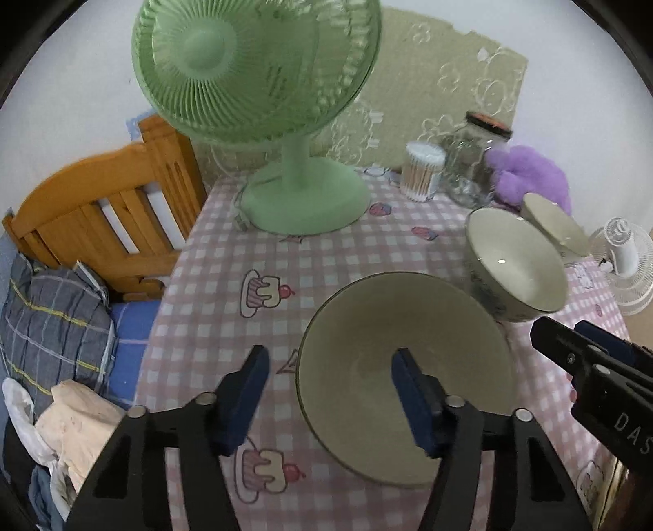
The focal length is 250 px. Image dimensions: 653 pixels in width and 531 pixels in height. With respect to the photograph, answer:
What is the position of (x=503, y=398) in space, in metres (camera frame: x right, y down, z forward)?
(0.100, 0.065, 0.108)

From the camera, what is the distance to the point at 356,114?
31.5cm

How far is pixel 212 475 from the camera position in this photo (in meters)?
0.04

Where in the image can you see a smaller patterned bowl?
[555, 225]

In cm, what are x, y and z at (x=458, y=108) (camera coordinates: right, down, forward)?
(20.8, -28.4, 28.8)

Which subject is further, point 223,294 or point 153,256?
point 153,256

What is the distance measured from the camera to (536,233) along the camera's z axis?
19.7cm

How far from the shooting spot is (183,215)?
0.40 m

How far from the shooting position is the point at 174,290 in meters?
0.23

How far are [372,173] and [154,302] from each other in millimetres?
628

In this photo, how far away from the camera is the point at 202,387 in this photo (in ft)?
0.57

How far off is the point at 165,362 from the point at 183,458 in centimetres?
17.8

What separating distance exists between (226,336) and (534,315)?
25.9cm

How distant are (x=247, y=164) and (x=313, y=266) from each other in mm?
255

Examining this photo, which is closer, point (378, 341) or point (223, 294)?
point (378, 341)

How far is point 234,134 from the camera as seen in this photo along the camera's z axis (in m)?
0.17

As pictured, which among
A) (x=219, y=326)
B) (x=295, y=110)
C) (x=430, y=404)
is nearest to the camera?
(x=430, y=404)

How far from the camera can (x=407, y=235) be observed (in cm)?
28.1
